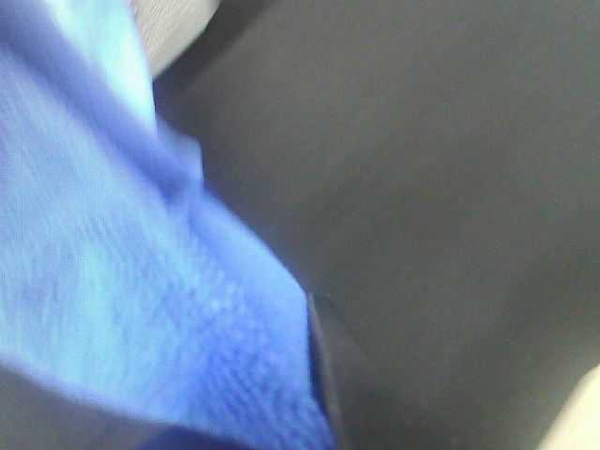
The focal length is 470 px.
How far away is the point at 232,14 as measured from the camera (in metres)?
0.657

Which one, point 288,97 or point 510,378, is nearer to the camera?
point 510,378

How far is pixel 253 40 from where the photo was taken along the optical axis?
62.9 cm

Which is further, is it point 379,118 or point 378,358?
point 379,118

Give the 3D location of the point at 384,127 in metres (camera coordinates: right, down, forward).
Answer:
(0.106, -0.101, 0.589)

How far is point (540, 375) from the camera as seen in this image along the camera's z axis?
1.561 feet

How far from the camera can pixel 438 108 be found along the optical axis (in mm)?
602

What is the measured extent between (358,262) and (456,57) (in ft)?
1.055

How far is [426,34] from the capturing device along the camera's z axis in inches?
25.53

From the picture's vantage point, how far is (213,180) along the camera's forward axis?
1.798 feet

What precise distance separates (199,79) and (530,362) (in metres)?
0.503

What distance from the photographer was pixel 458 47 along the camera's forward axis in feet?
2.104

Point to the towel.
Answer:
(142, 282)

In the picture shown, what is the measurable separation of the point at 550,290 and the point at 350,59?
14.57 inches

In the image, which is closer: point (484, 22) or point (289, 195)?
point (289, 195)

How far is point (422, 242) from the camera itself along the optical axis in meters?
0.529

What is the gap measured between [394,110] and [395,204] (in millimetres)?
133

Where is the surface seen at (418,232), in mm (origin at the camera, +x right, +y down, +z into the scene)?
(135, 26, 534)
